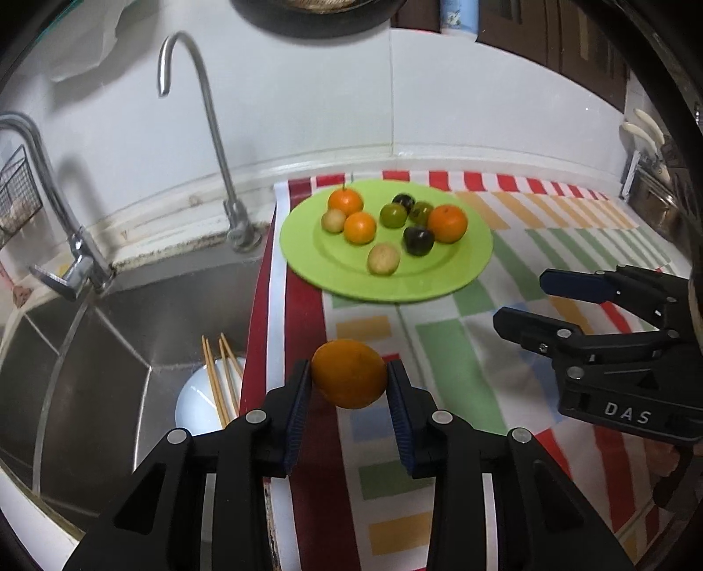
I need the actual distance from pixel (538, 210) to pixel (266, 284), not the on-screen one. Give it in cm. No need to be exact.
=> roughly 40 cm
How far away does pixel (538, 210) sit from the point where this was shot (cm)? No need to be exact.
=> roughly 33 cm
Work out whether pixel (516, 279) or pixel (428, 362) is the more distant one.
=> pixel (516, 279)
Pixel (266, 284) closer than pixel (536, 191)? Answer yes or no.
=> yes
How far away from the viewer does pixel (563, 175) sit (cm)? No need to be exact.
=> roughly 38 cm
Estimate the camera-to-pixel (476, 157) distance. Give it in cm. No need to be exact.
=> roughly 36 cm
